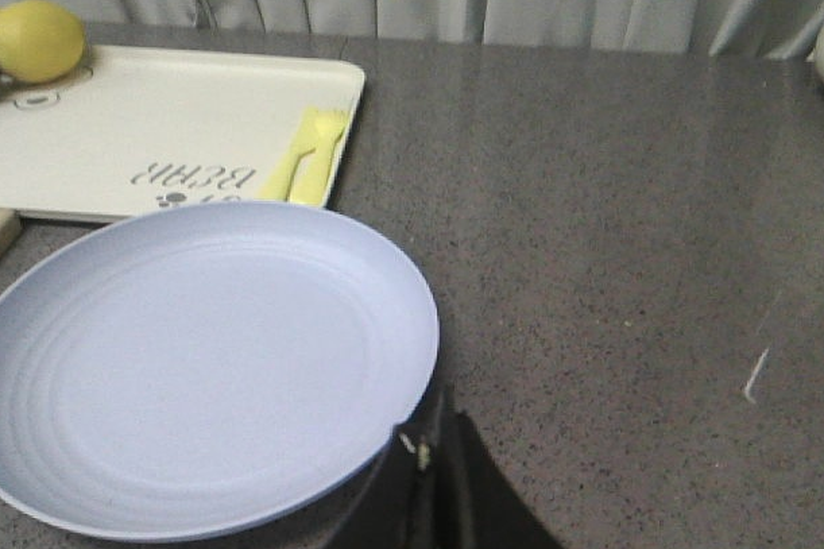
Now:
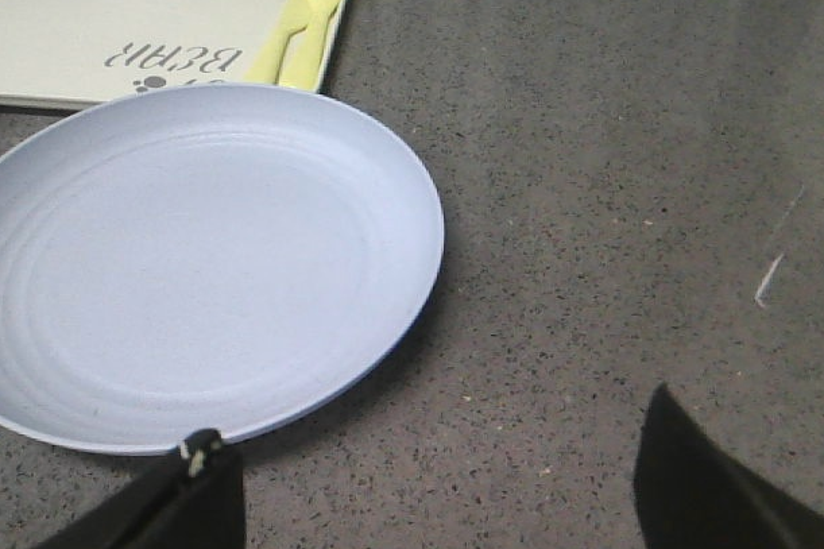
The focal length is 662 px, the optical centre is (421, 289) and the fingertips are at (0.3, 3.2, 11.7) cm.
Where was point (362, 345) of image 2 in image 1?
[362, 438]
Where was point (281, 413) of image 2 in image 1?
[283, 503]
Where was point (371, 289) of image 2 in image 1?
[371, 385]
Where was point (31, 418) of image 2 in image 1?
[51, 507]
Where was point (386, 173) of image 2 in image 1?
[386, 279]
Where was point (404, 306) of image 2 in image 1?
[401, 401]
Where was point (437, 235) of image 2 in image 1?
[433, 335]
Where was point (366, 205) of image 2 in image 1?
[367, 308]
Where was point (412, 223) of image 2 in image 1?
[409, 324]
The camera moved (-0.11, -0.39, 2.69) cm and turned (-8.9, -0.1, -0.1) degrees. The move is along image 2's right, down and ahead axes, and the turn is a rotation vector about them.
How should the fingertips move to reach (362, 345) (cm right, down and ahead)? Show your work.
Match in image 1: (362, 438)
Lens distortion: small, but there's too little parallax to triangulate reliably
Estimated depth ≈ 28.5 cm
Right of the camera = (x - centre x) × depth / focal length = (362 - 421) × 28.5 / 662 = -2.5 cm
Down from the camera = (y - centre y) × depth / focal length = (345 - 289) × 28.5 / 662 = 2.4 cm
Offset = (right, down, depth) - fingertips = (-2.5, 2.4, 28.5) - (0.3, 3.2, 11.7) = (-2.8, -0.8, 16.8) cm
Between the fingers? no
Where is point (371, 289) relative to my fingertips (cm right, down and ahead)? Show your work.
Match in image 1: (371, 385)
Lens distortion: small
Corrected for the turn = (371, 385) rotated by (8.9, 0.1, 0.1) degrees = (373, 281)
Parallax in y = 281 - 289 = -8 px, too small to triangulate
Estimated depth ≈ 31.0 cm
Right of the camera = (x - centre x) × depth / focal length = (371 - 421) × 31.0 / 662 = -2.3 cm
Down from the camera = (y - centre y) × depth / focal length = (289 - 289) × 31.0 / 662 = 0.0 cm
Offset = (right, down, depth) - fingertips = (-2.3, 0.0, 31.0) - (0.3, 3.2, 11.7) = (-2.6, -3.2, 19.3) cm
Between the fingers? no
